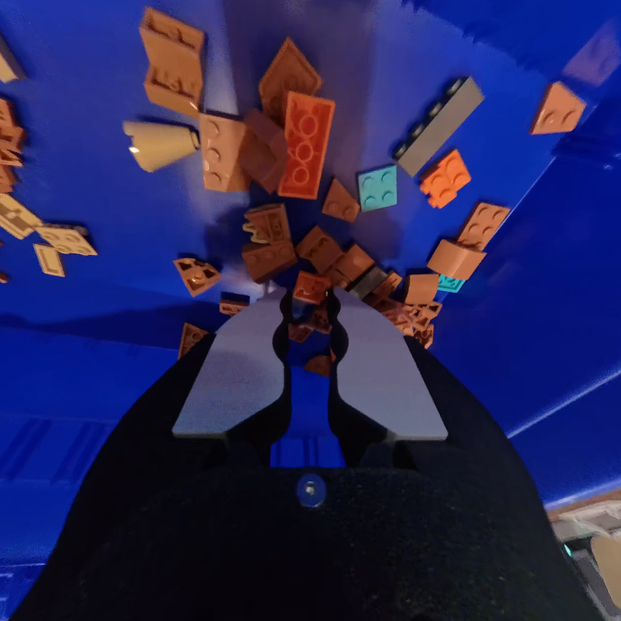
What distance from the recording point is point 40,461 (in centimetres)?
11.7

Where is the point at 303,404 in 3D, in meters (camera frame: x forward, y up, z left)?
(0.175, -0.063, 0.004)

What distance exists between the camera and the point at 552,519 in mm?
1127

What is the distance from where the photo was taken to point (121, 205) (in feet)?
0.368

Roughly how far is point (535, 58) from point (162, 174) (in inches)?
5.45

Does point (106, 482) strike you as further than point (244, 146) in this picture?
No

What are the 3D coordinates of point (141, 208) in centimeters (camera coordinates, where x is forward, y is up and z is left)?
(11.4, 4.4, 7.4)

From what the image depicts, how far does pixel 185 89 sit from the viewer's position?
0.286ft

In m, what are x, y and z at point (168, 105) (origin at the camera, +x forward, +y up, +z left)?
(0.087, 0.068, 0.047)

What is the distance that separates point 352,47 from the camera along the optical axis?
0.086 m

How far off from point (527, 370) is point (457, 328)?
0.040 metres

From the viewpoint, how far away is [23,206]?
0.109 m

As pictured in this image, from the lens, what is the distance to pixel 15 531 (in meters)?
0.102

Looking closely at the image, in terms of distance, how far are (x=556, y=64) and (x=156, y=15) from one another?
125mm

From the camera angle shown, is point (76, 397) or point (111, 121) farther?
point (76, 397)

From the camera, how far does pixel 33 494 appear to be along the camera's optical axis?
0.110 metres

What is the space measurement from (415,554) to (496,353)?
0.364 feet

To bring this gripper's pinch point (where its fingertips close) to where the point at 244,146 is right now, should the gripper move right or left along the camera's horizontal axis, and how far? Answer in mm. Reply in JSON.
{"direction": "left", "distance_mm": 23}

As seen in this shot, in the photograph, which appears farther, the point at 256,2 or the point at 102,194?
the point at 102,194

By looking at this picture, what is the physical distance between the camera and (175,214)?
11.6cm

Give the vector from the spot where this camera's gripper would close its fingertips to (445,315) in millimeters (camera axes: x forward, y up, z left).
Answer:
(12, -13, -81)

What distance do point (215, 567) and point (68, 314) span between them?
166mm

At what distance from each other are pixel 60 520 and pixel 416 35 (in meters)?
0.225

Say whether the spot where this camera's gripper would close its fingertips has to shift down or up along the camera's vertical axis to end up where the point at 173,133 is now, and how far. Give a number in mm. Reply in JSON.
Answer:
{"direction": "up", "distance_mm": 52}

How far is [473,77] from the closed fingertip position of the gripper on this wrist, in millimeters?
107

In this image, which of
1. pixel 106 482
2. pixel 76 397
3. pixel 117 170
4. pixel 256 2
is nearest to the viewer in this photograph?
pixel 106 482

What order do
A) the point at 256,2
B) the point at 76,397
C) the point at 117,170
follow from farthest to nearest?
the point at 76,397
the point at 117,170
the point at 256,2
